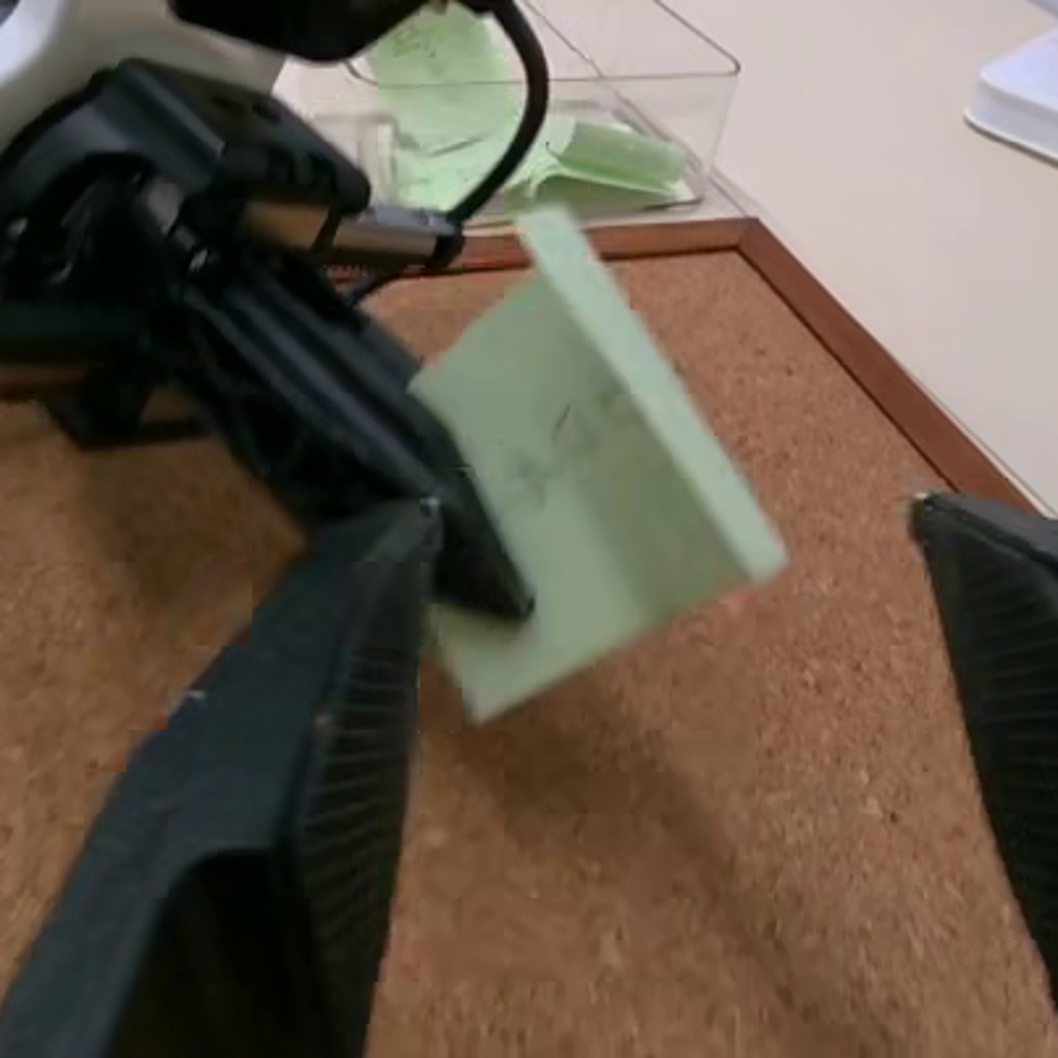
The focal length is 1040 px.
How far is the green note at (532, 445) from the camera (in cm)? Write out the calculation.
True size ≈ 5.1 cm
Edges: (472, 325), (631, 639)
Size in the image = √((631 − 472)² + (639 − 325)²) = 352 px
Distance = focal length × true size / size in the image = 1040 × 5.1 / 352 = 15.1 cm
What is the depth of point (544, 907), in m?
0.176
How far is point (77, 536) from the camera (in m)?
0.220
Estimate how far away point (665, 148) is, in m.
0.380
